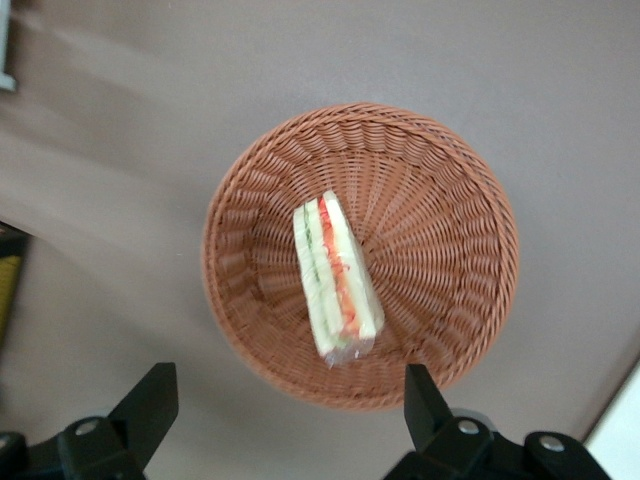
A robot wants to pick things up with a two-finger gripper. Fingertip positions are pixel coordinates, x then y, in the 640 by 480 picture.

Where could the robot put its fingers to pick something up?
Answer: [[300, 329], [385, 289]]

